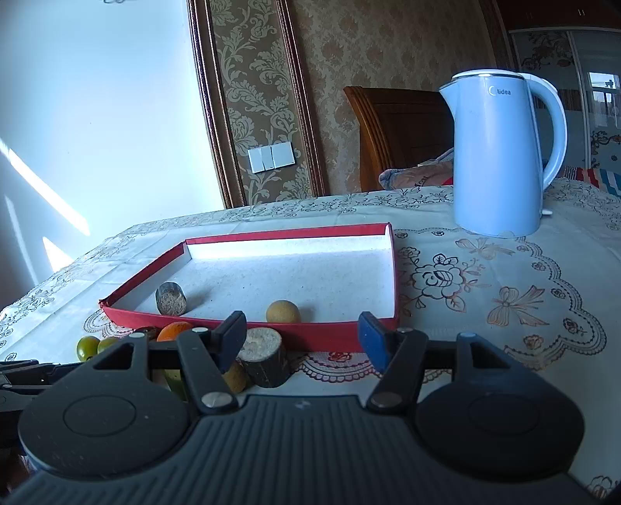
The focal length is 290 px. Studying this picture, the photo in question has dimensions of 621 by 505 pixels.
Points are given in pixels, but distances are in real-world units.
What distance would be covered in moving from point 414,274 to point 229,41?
1034 mm

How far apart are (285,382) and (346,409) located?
0.517ft

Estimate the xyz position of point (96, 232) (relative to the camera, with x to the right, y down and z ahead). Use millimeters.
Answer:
(-754, -50, 869)

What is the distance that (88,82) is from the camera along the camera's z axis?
2.311 ft

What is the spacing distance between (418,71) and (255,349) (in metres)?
1.76

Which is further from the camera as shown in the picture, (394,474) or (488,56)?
(488,56)

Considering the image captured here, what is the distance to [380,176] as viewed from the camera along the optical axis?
3.783 ft

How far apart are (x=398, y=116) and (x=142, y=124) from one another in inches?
43.94

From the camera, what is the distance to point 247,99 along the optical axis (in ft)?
3.09

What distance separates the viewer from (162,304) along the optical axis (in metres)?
0.28

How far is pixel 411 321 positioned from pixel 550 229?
302mm

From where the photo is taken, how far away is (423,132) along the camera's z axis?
1.31 meters

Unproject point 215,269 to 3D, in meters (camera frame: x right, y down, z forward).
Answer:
(-0.122, 0.032, 0.397)

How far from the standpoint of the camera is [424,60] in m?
1.38

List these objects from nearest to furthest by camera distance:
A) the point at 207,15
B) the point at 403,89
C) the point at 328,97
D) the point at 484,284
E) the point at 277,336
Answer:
1. the point at 277,336
2. the point at 484,284
3. the point at 207,15
4. the point at 328,97
5. the point at 403,89

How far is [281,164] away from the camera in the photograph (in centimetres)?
106.7

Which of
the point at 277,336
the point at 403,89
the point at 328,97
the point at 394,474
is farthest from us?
the point at 403,89

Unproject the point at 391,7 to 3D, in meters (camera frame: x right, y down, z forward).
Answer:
(0.522, -1.388, 1.186)

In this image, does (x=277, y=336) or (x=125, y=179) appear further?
(x=125, y=179)

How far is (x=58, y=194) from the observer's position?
0.76 m

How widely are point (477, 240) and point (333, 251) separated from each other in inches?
7.69

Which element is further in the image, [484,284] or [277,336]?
[484,284]

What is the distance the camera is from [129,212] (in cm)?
91.3
